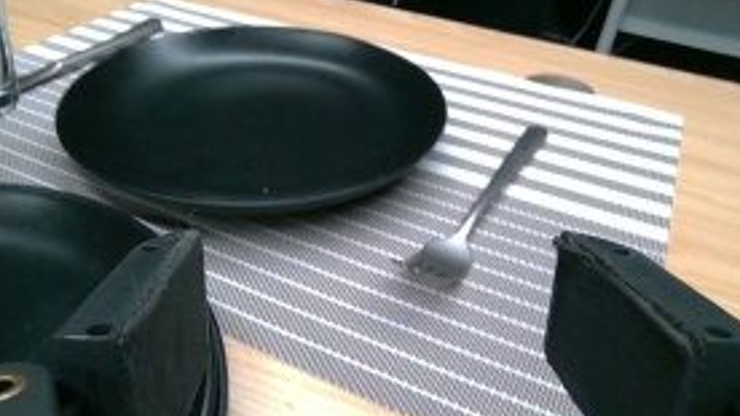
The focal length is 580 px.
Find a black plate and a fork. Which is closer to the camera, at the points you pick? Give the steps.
Black plate: at (250, 119), depth: about 34.1 cm
Fork: at (441, 264), depth: about 25.8 cm
Compare the depths: 25.8 < 34.1
Closer to the camera: fork
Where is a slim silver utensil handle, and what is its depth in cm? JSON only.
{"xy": [532, 138], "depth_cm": 34.5}
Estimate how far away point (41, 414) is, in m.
0.061
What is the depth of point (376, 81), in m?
0.369
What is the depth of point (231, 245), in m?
0.269
